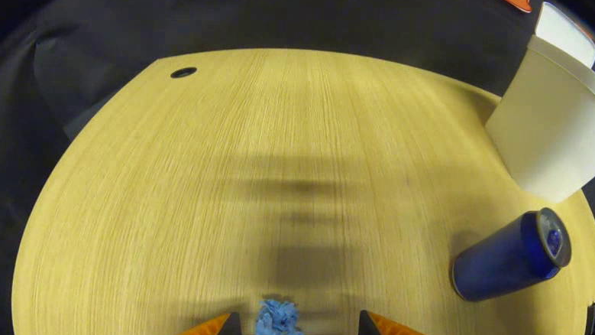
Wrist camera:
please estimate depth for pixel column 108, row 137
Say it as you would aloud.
Three hundred twenty millimetres.
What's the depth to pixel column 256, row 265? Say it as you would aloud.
One hundred ninety-five millimetres.
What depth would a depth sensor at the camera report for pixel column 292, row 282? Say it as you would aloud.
One hundred eighty-six millimetres.
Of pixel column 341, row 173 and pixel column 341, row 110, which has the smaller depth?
Pixel column 341, row 173.
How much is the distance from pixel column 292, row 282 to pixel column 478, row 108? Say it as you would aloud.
Six hundred thirty-three millimetres.
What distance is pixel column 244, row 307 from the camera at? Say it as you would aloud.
One hundred sixty-six millimetres.
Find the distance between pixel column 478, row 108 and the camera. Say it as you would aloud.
Four hundred eighty-nine millimetres.
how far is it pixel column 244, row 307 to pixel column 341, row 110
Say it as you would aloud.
Three hundred thirty-six millimetres.
